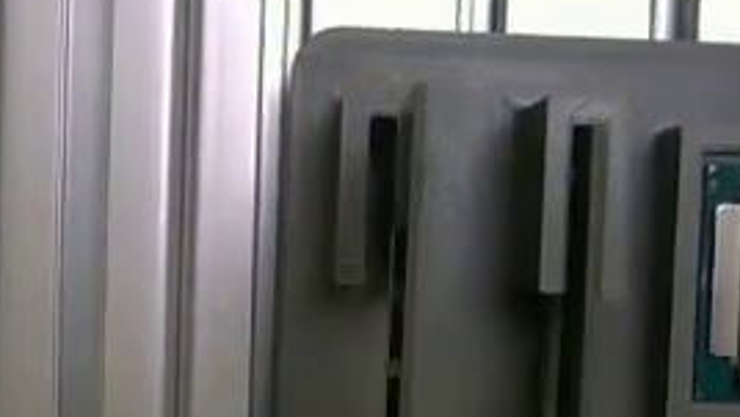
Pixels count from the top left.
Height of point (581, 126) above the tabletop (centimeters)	2.9
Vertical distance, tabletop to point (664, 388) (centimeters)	1.6
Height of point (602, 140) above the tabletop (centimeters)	3.2
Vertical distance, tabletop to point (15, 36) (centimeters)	0.0
